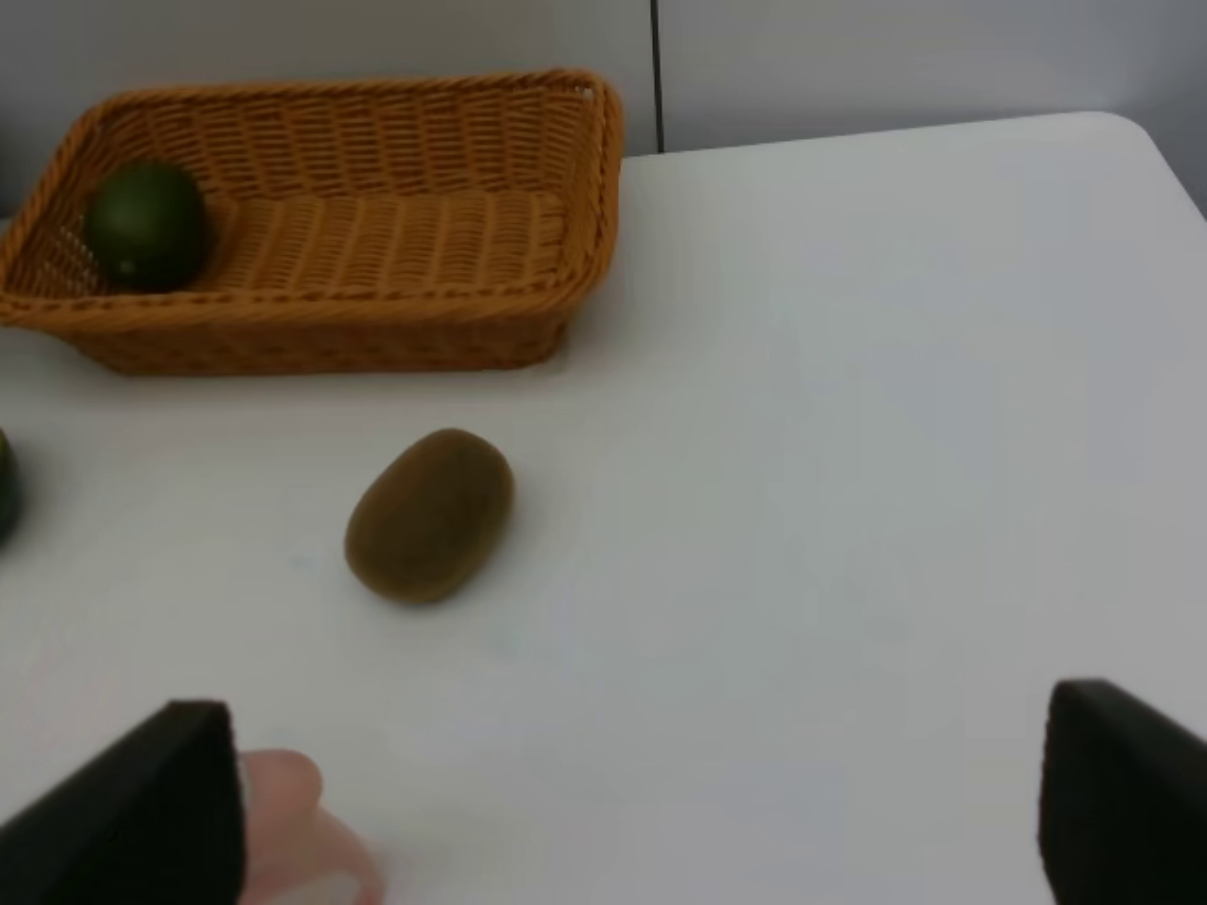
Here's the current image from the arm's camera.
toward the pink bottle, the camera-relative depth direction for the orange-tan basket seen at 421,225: closer
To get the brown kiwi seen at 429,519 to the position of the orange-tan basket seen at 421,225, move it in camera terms 0.034m left, 0.155m up and 0.194m forward.
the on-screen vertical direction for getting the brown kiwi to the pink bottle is down
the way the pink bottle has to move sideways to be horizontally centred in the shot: right.
